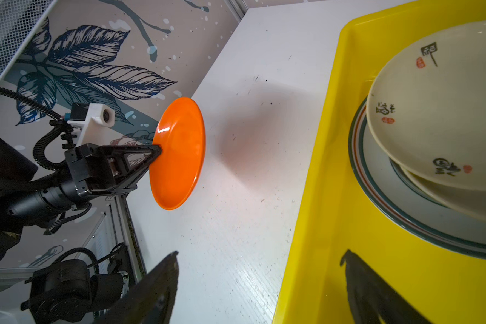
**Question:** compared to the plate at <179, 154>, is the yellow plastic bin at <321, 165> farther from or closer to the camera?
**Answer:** closer

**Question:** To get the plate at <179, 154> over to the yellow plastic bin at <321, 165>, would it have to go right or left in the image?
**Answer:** right

